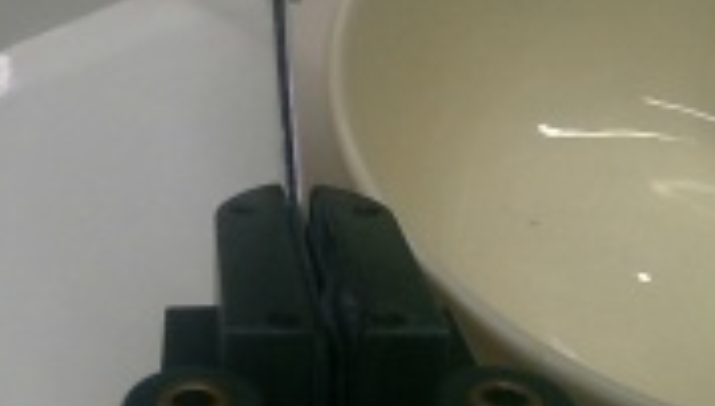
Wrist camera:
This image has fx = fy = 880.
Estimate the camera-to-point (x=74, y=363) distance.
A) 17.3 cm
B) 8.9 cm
A
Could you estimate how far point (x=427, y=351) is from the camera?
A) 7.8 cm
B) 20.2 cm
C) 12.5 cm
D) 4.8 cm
A
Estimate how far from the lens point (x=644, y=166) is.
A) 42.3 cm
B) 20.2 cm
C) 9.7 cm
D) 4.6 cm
B
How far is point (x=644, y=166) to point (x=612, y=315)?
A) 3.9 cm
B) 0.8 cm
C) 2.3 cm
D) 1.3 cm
A
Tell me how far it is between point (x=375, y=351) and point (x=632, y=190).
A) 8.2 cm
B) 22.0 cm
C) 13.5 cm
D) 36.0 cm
C
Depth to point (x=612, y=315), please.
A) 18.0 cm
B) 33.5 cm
A
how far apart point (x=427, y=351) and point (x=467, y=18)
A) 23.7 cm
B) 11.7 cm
B
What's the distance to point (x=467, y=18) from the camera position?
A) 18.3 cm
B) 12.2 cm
A
